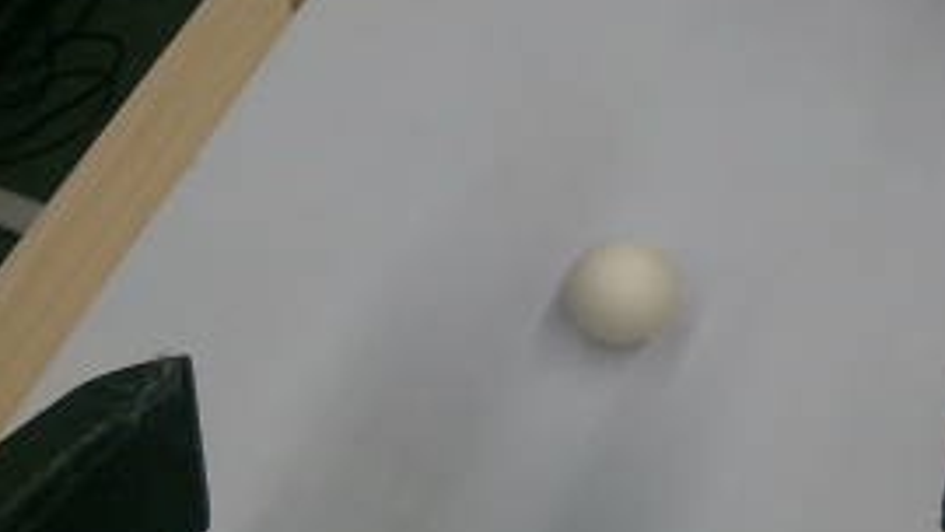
**Question:** What's the grasp width for the white ball? I need it in cm. Tell me briefly.
**Answer:** In reality, the white ball is 3.8 cm wide.

**Question:** How far does the white ball lie from the point of view of this shot? I need it in cm. Tell me briefly.
**Answer:** The range from the camera to the white ball is 27.3 cm.

